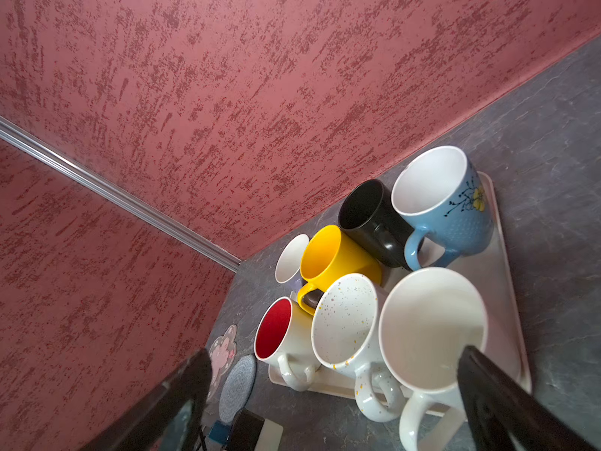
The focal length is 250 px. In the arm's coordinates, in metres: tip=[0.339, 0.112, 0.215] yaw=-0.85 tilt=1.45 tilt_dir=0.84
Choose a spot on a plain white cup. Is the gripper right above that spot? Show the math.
Plain white cup: pixel (432, 324)
Going straight down, the gripper lands: below the picture
Offset right in the picture ≈ -0.014 m
Offset up in the picture ≈ 0.084 m
Picture right, in the arm's axes = (cos(yaw), sin(yaw)) = (cos(-0.85), sin(-0.85)) = (0.660, -0.751)
Picture up, in the arm's axes = (-sin(yaw), cos(yaw)) = (0.751, 0.660)
Move = offset right * picture right + offset up * picture up = -0.014 * (0.660, -0.751) + 0.084 * (0.751, 0.660) = (0.054, 0.066) m
Goal = tip + move = (0.339, 0.112) + (0.054, 0.066) = (0.393, 0.178) m
Length of the move = sqrt(0.054^2 + 0.066^2) = 0.085 m
Lined up (within 0.02 m)? 0.085 >= 0.02, so no
